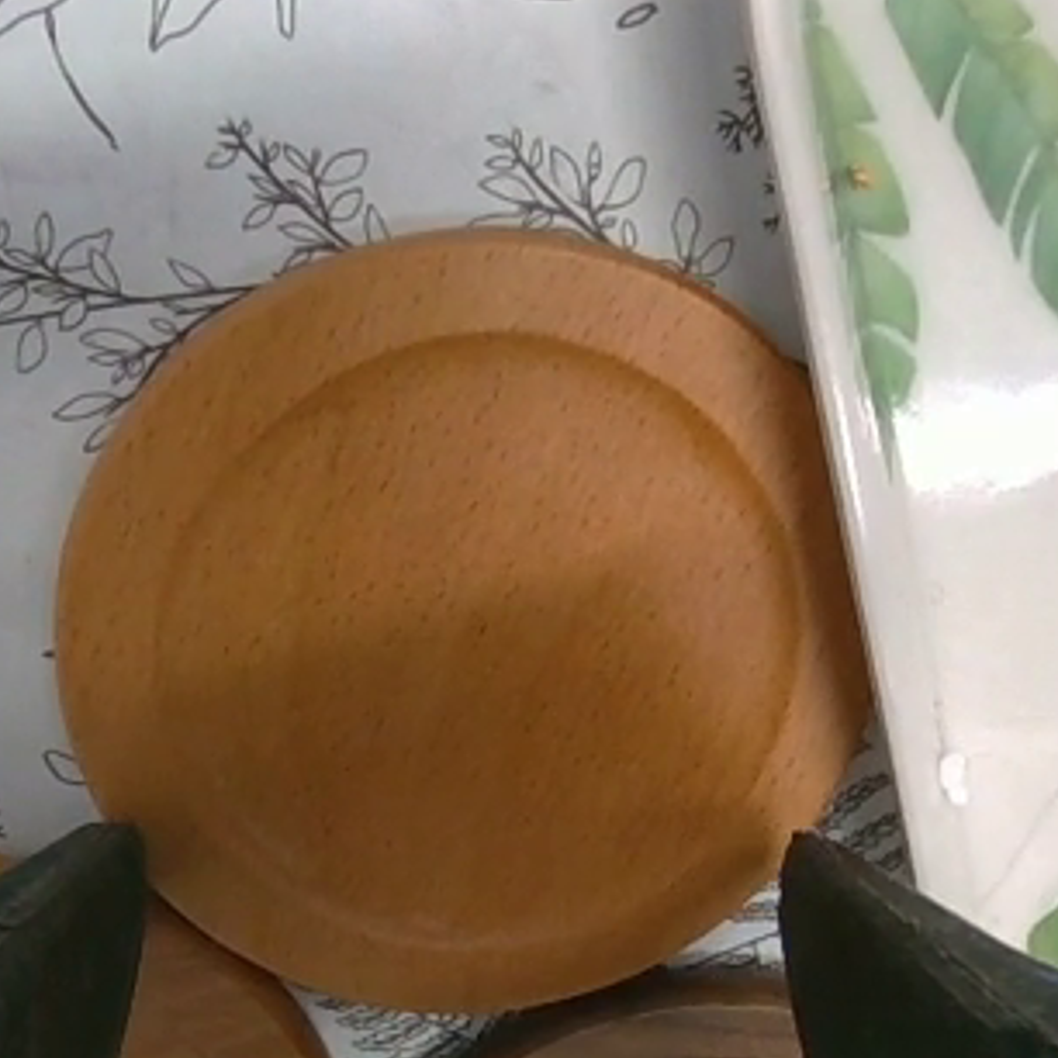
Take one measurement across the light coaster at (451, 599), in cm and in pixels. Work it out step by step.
Physical span ≈ 8.8 cm
Opposite edges: (372, 246), (533, 1004)
Apparent span = √((533 - 372)² + (1004 - 246)²) = 775 px
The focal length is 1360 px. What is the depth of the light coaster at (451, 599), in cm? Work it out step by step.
Depth = focal length × physical span / apparent span = 1360 × 8.8 / 775 = 15.4 cm
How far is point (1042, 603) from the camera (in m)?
0.15
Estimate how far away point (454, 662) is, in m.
0.15
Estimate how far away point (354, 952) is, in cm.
15.9
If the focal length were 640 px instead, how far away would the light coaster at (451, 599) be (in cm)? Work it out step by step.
Depth = focal length × physical span / apparent span = 640 × 8.8 / 775 = 7.3 cm
